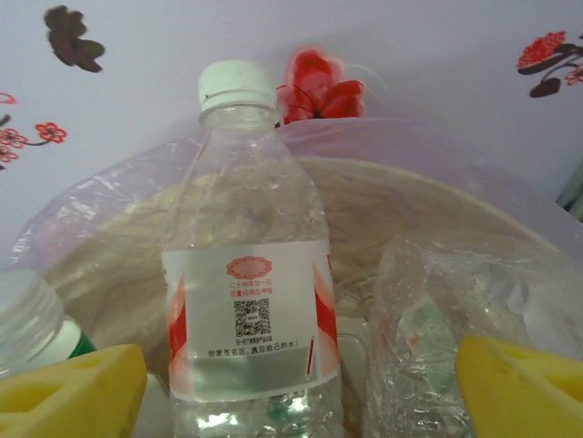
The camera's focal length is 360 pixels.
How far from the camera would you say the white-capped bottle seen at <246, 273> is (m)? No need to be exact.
0.12
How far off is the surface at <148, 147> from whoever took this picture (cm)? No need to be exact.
30
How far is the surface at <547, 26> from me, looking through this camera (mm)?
246
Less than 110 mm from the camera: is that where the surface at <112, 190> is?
No
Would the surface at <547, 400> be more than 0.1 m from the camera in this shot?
No
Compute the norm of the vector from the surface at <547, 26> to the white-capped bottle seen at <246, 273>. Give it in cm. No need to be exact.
28
